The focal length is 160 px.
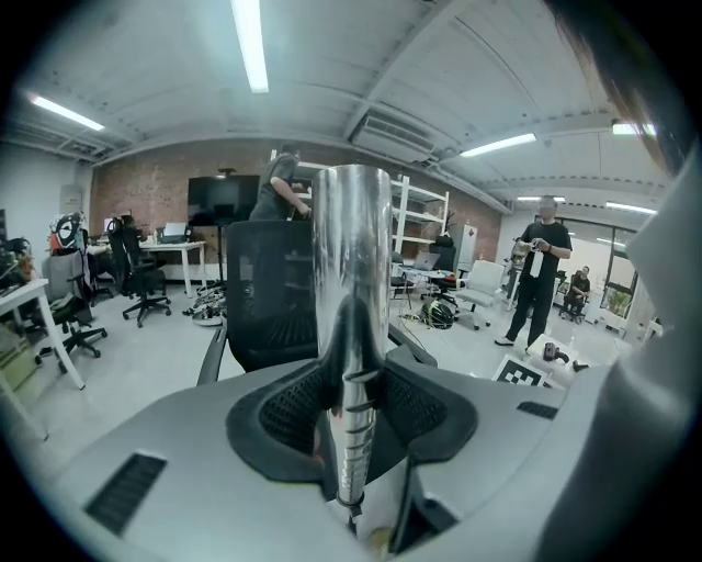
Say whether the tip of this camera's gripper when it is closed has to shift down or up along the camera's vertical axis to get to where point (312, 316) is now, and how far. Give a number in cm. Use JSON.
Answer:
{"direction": "down", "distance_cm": 8.8}

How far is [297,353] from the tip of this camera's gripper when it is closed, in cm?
57.7

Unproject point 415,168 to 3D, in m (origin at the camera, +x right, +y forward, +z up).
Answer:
(1.456, 3.180, 2.474)

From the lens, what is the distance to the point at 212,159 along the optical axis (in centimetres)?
204.4

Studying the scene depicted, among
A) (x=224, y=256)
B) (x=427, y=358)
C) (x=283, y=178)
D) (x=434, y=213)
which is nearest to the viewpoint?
(x=427, y=358)

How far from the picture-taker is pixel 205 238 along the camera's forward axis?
92.17 inches

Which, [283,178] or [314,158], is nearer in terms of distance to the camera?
[283,178]

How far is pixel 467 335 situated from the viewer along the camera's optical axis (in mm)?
1844

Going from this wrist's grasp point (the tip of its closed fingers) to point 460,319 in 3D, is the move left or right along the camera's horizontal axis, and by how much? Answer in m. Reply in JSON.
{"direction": "right", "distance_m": 1.696}

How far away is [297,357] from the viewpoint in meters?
0.60

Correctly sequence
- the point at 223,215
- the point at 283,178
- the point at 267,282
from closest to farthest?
1. the point at 267,282
2. the point at 283,178
3. the point at 223,215

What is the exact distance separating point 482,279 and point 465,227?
1.89 m

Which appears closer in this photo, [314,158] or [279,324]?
[279,324]

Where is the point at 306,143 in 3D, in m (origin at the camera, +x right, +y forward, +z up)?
(-0.798, 2.513, 2.505)

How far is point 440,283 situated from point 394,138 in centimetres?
264.2

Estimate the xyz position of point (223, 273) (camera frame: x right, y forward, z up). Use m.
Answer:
(-2.222, 2.509, 0.090)

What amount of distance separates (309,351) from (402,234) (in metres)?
2.63

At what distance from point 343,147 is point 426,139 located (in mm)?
1523

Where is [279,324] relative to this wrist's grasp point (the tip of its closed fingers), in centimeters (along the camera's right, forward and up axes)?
(-25.3, 43.1, -10.4)

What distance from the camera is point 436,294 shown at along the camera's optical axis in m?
2.96

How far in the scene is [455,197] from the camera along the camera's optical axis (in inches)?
150.74

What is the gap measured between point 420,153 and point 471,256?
277.5 centimetres

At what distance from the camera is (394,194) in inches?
124.02

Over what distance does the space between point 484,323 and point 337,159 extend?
3.86 m

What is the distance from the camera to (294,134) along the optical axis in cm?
232.7

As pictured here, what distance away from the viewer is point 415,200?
3.41 meters

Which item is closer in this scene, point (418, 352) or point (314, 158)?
point (418, 352)
